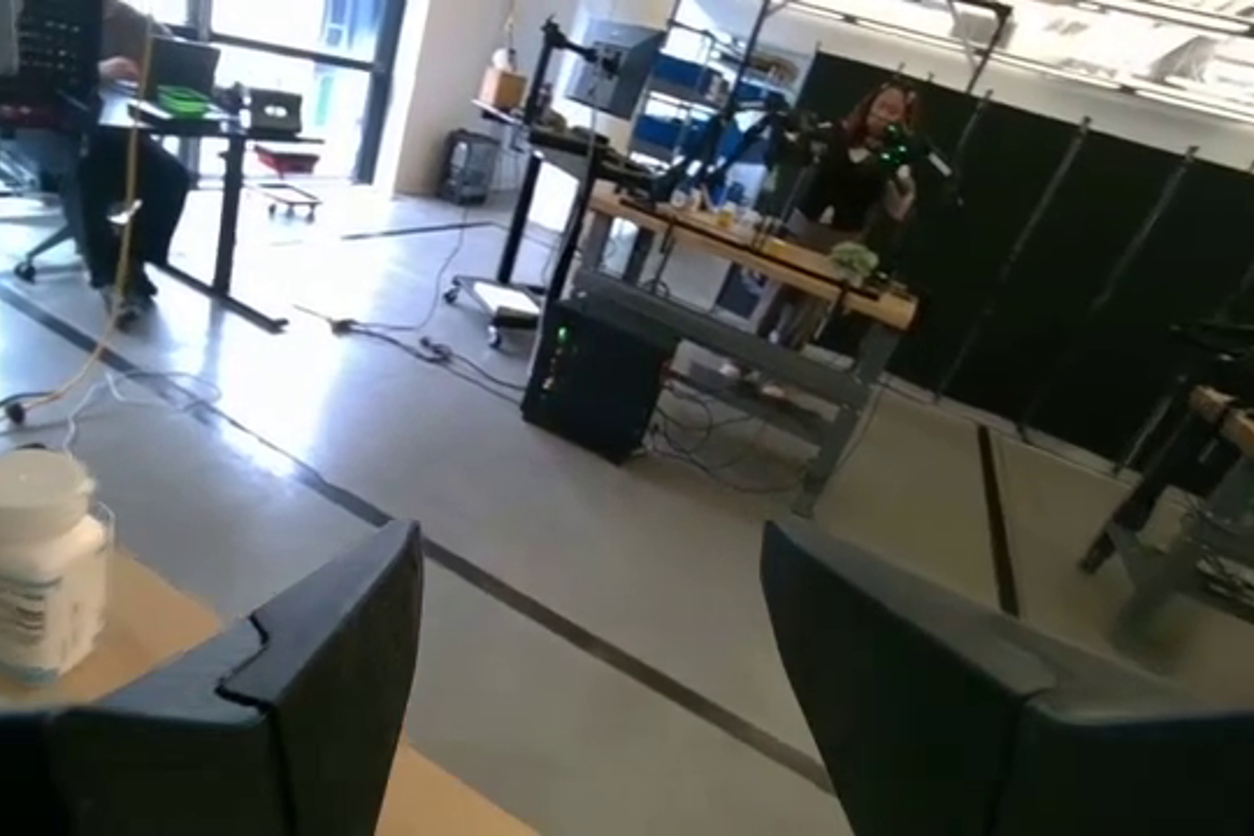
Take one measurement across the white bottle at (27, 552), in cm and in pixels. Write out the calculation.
Real size ~ 9.0 cm
Edges: (27, 451), (27, 681)
Size in the image = 681 - 451 = 230 px
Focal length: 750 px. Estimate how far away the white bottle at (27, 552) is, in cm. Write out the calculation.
Depth = focal length * real size / size in the image = 750 * 9.0 / 230 = 29.3 cm
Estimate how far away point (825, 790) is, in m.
1.672
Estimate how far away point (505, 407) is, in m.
2.938
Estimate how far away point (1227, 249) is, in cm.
334.3
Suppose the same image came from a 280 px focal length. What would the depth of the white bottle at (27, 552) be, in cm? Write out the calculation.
Depth = focal length * real size / size in the image = 280 * 9.0 / 230 = 11.0 cm
